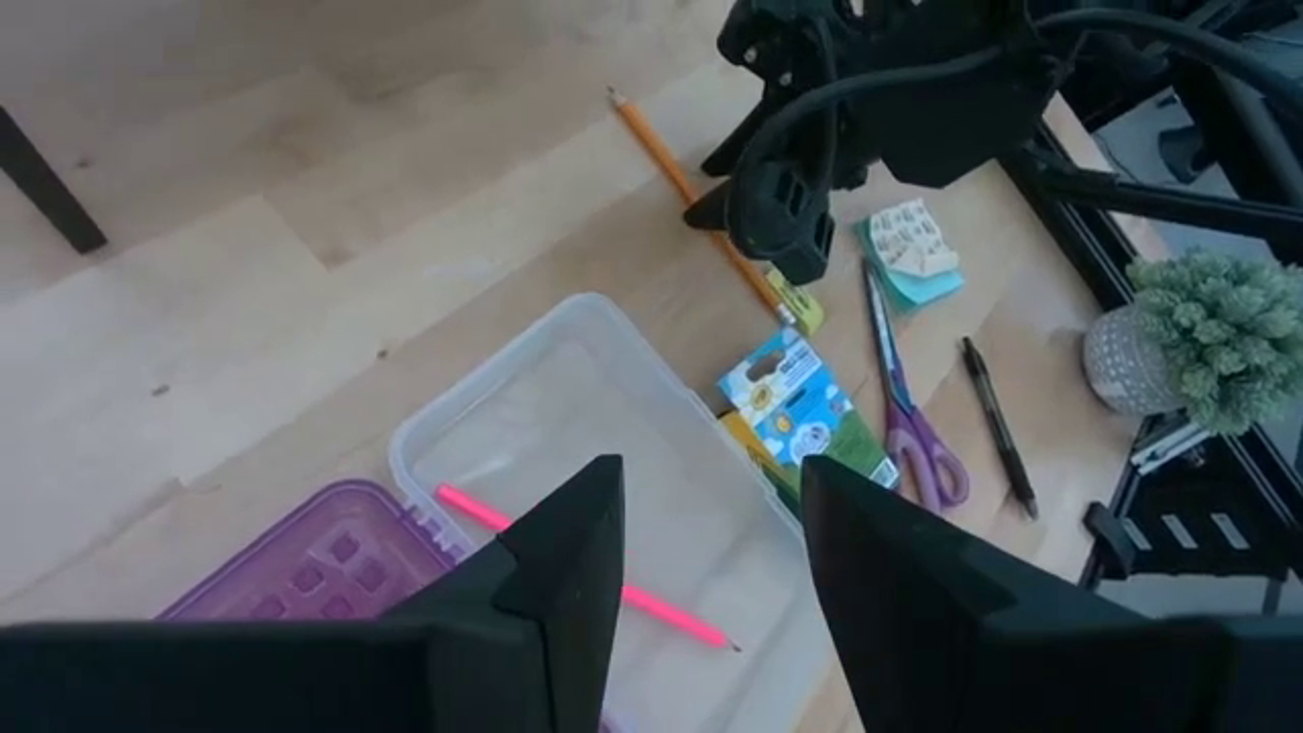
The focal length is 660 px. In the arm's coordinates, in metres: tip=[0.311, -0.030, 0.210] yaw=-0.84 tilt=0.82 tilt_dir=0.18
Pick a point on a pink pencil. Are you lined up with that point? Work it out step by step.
Pink pencil: pixel (473, 508)
Where the gripper would land if lowered vertically: (440, 554)
Offset right in the picture ≈ 0.011 m
Offset up in the picture ≈ 0.020 m
Picture right, in the arm's axes = (cos(yaw), sin(yaw)) = (cos(-0.84), sin(-0.84)) = (0.667, -0.745)
Picture up, in the arm's axes = (-sin(yaw), cos(yaw)) = (0.745, 0.667)
Move = offset right × picture right + offset up × picture up = 0.011 × (0.667, -0.745) + 0.020 × (0.745, 0.667) = (0.022, 0.005) m
New position = tip + move = (0.311, -0.030) + (0.022, 0.005) = (0.333, -0.025) m
Distance to move = √(0.022² + 0.005²) = 0.023 m
Lined up (within 0.02 m)? 0.023 ≥ 0.02, so no
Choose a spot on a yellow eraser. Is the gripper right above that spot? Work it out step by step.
Yellow eraser: pixel (807, 312)
Where the gripper would land if lowered vertically: (440, 554)
Offset right in the picture ≈ 0.215 m
Offset up in the picture ≈ 0.155 m
Picture right, in the arm's axes = (cos(yaw), sin(yaw)) = (cos(-0.84), sin(-0.84)) = (0.667, -0.745)
Picture up, in the arm's axes = (-sin(yaw), cos(yaw)) = (0.745, 0.667)
Move = offset right × picture right + offset up × picture up = 0.215 × (0.667, -0.745) + 0.155 × (0.745, 0.667) = (0.259, -0.057) m
New position = tip + move = (0.311, -0.030) + (0.259, -0.057) = (0.570, -0.087) m
Distance to move = √(0.259² + (-0.057)²) = 0.265 m
Lined up (within 0.02 m)? 0.265 ≥ 0.02, so no
